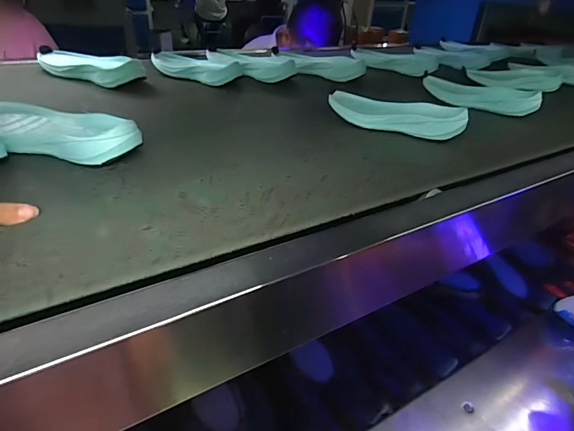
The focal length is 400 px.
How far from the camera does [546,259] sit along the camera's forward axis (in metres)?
1.009

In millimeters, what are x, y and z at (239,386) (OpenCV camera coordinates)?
(-83, 306, 718)

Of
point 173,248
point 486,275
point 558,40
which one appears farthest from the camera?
point 558,40

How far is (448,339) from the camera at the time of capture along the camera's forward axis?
84.5cm

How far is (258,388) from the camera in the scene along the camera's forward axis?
0.737m

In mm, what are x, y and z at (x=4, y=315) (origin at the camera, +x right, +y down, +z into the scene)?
(-193, 68, 285)

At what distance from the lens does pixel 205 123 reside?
599mm

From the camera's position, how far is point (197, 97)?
693mm

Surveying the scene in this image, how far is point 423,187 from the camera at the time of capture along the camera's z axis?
1.550 feet

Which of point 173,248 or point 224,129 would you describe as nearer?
point 173,248

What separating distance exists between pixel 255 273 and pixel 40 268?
16.9cm

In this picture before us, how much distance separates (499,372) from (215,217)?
0.657 meters

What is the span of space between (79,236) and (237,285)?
163mm

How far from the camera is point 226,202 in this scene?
0.422 metres

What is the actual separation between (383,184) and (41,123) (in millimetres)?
445

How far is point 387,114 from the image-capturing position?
2.019ft

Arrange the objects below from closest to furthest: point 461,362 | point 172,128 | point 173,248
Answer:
point 173,248 < point 172,128 < point 461,362

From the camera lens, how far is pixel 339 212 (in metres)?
0.413

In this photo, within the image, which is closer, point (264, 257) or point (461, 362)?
point (264, 257)

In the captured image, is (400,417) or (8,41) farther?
(8,41)

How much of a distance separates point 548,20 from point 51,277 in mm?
1960

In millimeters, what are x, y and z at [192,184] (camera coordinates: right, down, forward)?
(-106, -35, 455)

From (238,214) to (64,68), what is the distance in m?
0.546
